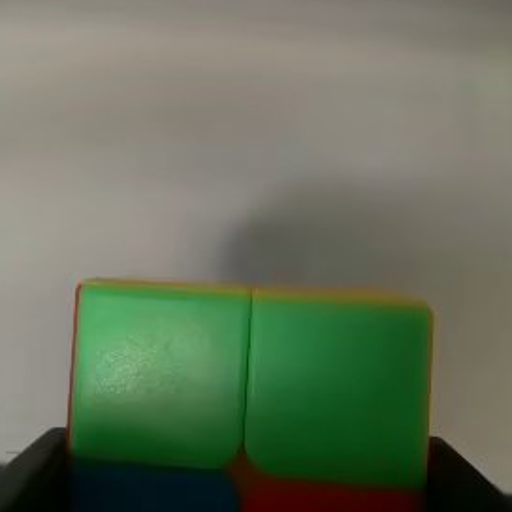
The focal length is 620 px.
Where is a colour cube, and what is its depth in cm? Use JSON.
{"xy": [253, 388], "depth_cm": 8.4}
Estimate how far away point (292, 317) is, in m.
0.084
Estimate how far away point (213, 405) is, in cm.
8.4
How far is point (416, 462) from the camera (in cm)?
8.2
